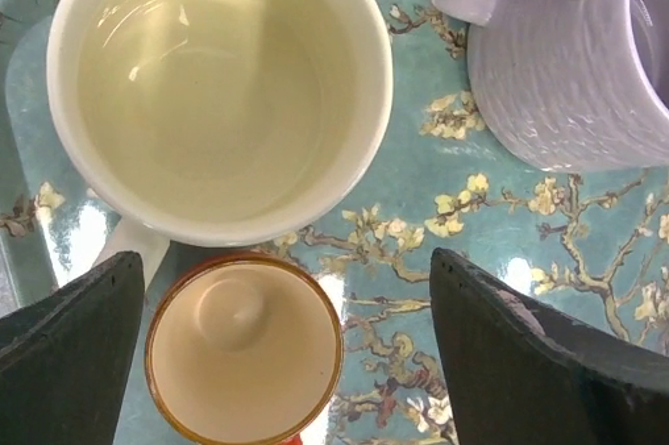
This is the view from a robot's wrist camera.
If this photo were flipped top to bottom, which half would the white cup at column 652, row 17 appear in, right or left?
right

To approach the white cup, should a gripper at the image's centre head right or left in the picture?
right

